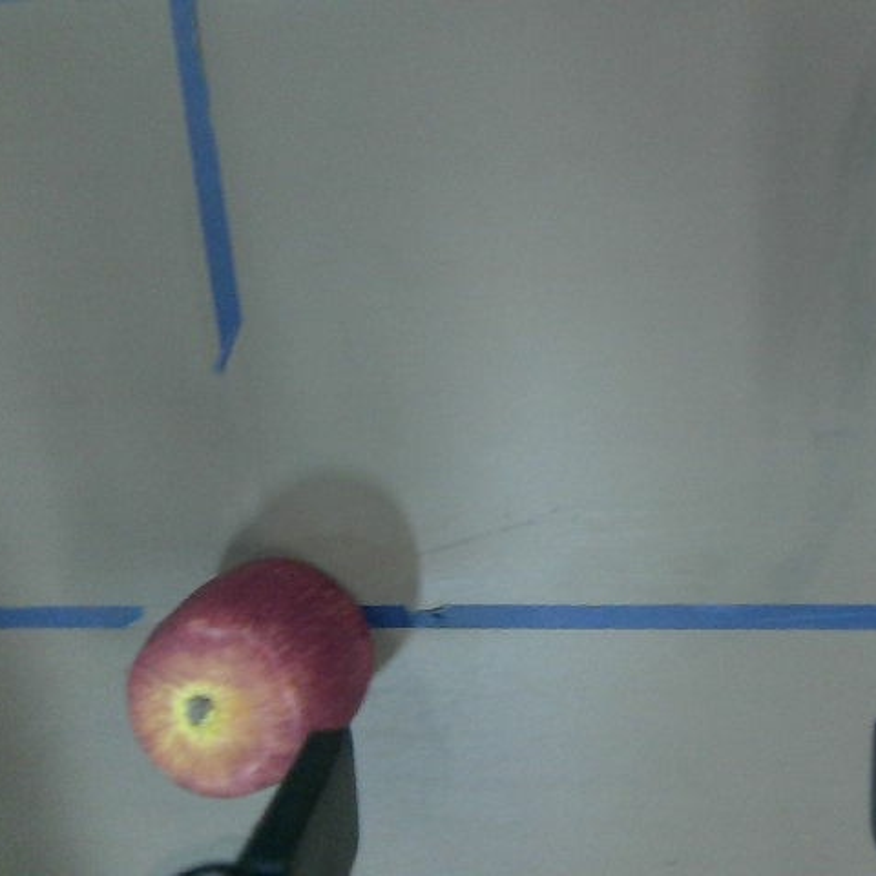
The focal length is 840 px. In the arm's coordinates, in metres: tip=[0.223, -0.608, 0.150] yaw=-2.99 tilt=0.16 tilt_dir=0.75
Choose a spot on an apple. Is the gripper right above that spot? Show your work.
Apple: at (260, 661)
Going straight down, the gripper lands at: (634, 526)
Error right in the picture ≈ -0.118 m
Error up in the picture ≈ -0.031 m
Picture right, in the arm's axes = (cos(yaw), sin(yaw)) = (cos(-2.99), sin(-2.99)) = (-0.989, -0.151)
Picture up, in the arm's axes = (-sin(yaw), cos(yaw)) = (0.151, -0.989)
Move = error right · picture right + error up · picture up = -0.118 · (-0.989, -0.151) + (-0.031) · (0.151, -0.989) = (0.112, 0.048) m
Target = tip + move = (0.223, -0.608) + (0.112, 0.048) = (0.335, -0.560) m
Distance to move = √(0.112² + 0.048²) = 0.122 m
Lined up (within 0.02 m)? 0.122 ≥ 0.02, so no
